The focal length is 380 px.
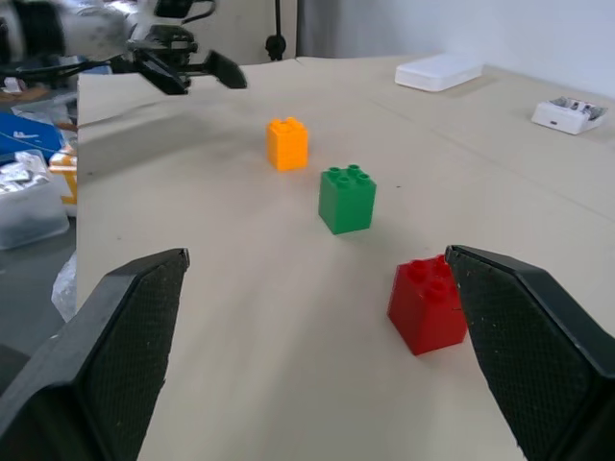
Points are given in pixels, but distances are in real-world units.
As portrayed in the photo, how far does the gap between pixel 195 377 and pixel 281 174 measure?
0.227 meters

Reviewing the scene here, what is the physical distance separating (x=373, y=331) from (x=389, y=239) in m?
0.093

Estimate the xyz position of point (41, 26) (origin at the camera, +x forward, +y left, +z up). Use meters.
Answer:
(0.340, 0.231, 0.181)

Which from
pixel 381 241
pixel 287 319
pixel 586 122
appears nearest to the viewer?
pixel 287 319

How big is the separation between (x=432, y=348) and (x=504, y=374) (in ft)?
0.430

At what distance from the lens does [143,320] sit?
0.074 metres

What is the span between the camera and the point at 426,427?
16.7 cm

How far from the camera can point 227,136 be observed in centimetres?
44.7

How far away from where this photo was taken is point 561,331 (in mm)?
62

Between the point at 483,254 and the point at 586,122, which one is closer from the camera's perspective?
the point at 483,254

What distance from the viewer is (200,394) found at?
179mm

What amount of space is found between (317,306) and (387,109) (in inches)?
16.45

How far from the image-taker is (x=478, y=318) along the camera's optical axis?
8.8 centimetres

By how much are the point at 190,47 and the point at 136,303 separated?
409 millimetres

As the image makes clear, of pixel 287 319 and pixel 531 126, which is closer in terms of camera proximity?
pixel 287 319

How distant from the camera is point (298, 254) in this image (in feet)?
0.882

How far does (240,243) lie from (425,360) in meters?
0.147

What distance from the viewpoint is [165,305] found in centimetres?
8.6

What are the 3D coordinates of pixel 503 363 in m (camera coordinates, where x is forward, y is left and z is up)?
(0.077, -0.042, -0.028)

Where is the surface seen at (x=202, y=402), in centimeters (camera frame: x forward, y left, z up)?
(17.6, 4.5, -8.1)

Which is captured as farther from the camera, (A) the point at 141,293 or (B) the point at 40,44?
(B) the point at 40,44

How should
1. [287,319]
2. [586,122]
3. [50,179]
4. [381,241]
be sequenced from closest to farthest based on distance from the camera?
[287,319] → [381,241] → [586,122] → [50,179]

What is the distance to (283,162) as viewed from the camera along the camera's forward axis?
37.3 centimetres
